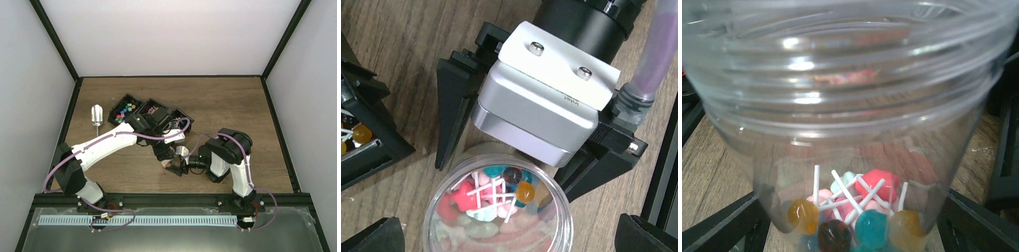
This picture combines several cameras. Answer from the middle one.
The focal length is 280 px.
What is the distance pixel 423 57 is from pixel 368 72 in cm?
5.8

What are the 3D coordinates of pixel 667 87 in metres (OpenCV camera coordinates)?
(0.145, -0.035, 0.255)

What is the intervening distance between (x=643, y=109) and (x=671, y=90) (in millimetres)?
175

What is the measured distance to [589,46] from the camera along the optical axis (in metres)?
0.15

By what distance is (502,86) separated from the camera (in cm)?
9.3

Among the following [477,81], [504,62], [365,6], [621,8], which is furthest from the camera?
[365,6]

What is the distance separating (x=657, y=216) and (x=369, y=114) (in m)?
0.25

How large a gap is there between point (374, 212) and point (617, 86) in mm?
237

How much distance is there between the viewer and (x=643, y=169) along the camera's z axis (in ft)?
0.83

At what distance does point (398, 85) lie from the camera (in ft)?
0.76

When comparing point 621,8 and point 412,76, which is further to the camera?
point 412,76

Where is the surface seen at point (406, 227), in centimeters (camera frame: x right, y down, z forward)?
(-8.8, 8.6, 23.1)

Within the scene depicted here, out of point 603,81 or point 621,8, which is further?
point 621,8

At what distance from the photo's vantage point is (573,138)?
9.7 centimetres

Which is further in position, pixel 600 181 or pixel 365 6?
pixel 365 6

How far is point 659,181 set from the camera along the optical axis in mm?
253

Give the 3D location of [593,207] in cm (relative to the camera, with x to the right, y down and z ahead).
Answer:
(7.6, 7.4, 24.8)

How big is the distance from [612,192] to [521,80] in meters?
0.19

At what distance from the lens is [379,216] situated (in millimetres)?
230

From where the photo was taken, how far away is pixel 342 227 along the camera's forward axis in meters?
0.23

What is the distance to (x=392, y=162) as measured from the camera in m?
0.20

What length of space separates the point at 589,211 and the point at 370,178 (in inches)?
7.52

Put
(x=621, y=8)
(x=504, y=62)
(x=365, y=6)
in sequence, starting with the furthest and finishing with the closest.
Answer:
(x=365, y=6), (x=621, y=8), (x=504, y=62)
